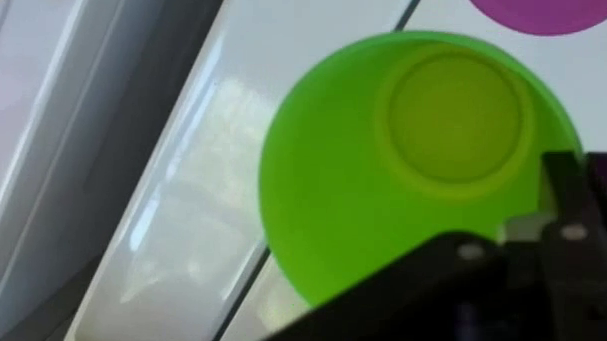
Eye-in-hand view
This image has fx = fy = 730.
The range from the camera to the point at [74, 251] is 68.4 cm.
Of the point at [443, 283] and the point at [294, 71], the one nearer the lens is the point at [443, 283].
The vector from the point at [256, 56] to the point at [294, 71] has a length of 2.1 cm.
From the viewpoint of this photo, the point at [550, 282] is 10.2 cm away.
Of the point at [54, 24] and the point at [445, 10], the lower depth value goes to the point at [445, 10].
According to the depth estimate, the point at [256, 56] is 39.8 cm from the camera.
